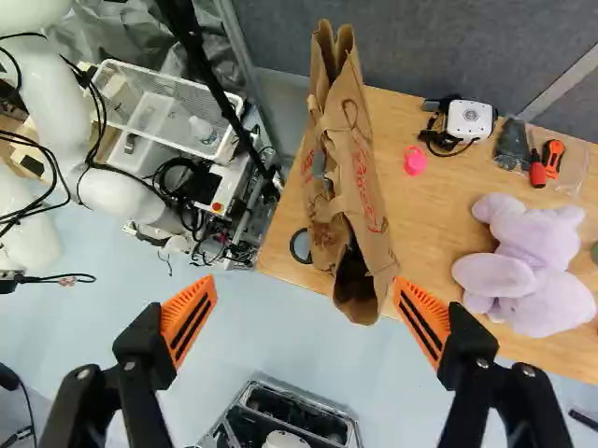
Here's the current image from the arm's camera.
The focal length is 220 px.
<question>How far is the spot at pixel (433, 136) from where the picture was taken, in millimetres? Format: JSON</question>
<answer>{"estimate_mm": 580}</answer>
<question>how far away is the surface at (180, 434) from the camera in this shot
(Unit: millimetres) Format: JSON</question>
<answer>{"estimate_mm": 1123}</answer>
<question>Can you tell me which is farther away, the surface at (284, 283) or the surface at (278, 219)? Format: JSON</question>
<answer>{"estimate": "surface at (284, 283)"}</answer>
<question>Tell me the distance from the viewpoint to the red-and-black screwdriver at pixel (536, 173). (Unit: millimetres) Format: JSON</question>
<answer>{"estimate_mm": 548}</answer>
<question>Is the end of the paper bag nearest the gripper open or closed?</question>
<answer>The end of the bag nearest the gripper is open.</answer>
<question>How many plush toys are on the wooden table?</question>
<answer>One plush toy</answer>
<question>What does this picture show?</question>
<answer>Two gripper fingers with orange pads reach toward a wooden table holding a brown paper bag, a light purple plush toy and some small items, with white robot equipment and cables to the left.</answer>
